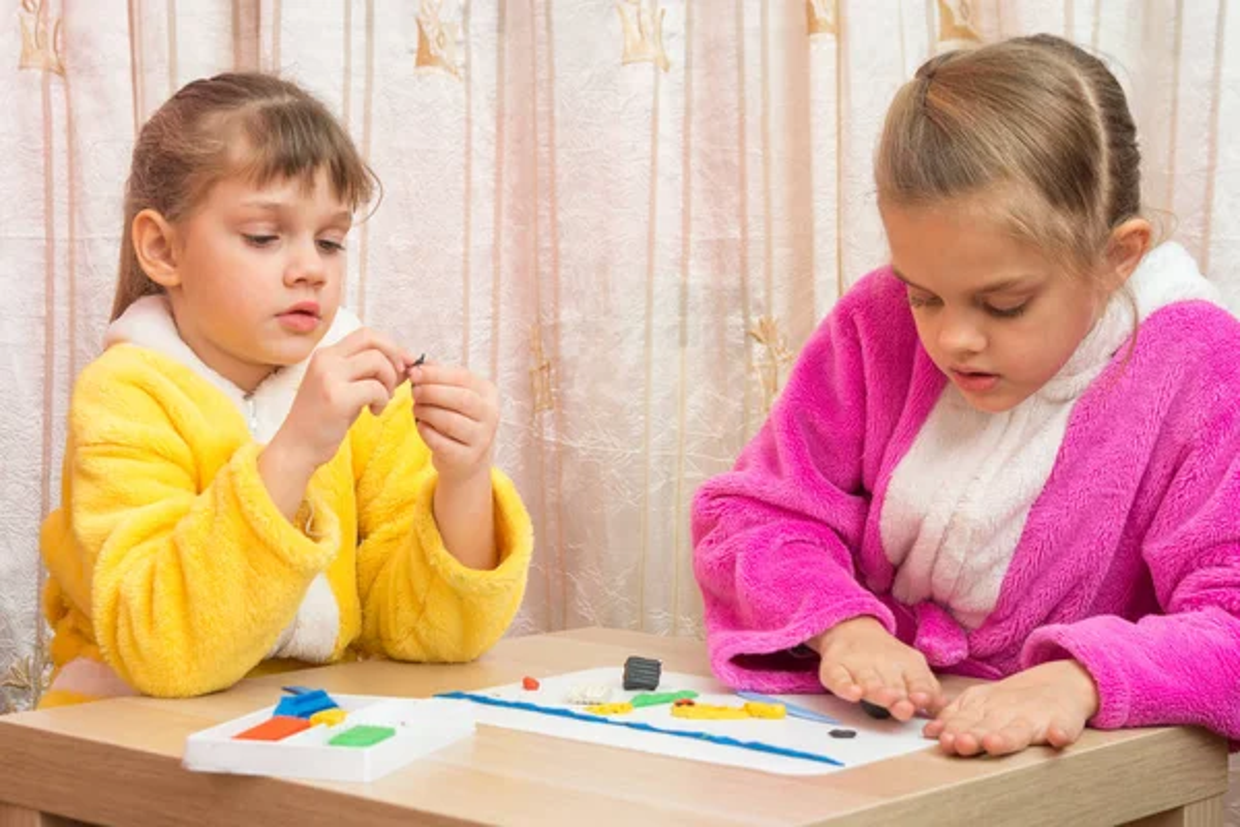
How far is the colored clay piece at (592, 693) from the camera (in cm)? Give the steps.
Edge pixels: (566, 695), (611, 695)
Real size: about 2.7 cm
Apparent size = 611 - 566 = 45 px
Focal length: about 1680 px
Depth = focal length * real size / apparent size = 1680 * 2.7 / 45 = 100.8 cm
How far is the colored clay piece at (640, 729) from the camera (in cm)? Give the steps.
Edge pixels: (443, 693), (842, 762)
Real size: about 22.6 cm
Apparent size = sqrt((842 - 443)^2 + (762 - 693)^2) = 405 px
Depth = focal length * real size / apparent size = 1680 * 22.6 / 405 = 93.7 cm
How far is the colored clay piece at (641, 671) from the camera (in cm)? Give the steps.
Edge pixels: (622, 674), (661, 674)
Real size: about 2.5 cm
Apparent size = 661 - 622 = 39 px
Depth = focal length * real size / apparent size = 1680 * 2.5 / 39 = 107.7 cm
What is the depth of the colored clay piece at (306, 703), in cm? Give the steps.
Edge pixels: (275, 705), (339, 706)
Real size: about 3.5 cm
Apparent size = sqrt((339 - 275)^2 + (706 - 705)^2) = 64 px
Depth = focal length * real size / apparent size = 1680 * 3.5 / 64 = 91.9 cm
